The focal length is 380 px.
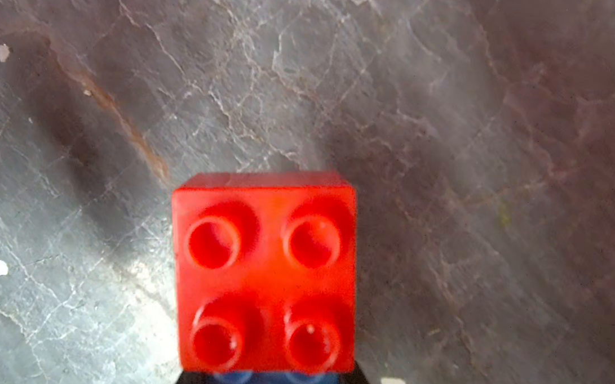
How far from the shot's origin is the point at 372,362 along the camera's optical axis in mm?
148

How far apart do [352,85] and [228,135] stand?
49 millimetres

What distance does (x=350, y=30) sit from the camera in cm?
13.9

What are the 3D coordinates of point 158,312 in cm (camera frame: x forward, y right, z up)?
(14.4, -5.8, -4.3)

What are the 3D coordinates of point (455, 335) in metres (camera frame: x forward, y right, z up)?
(0.148, 0.052, -0.048)

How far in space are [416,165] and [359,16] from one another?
0.054 metres

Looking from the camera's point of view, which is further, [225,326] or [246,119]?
[246,119]

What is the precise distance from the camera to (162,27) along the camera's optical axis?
0.446 feet

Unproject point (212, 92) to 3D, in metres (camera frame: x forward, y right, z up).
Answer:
(0.139, -0.036, 0.035)

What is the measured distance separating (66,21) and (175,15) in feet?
0.143

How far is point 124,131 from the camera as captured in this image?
138 mm

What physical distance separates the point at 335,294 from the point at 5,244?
0.143 meters

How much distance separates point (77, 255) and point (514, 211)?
164 millimetres

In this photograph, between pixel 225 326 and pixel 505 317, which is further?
pixel 505 317

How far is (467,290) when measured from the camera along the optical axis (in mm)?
147

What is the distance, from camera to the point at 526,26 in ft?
0.464

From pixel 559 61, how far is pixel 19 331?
0.223 m

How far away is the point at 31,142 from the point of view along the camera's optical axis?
137 mm

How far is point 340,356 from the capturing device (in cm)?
7.1

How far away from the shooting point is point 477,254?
0.147 meters
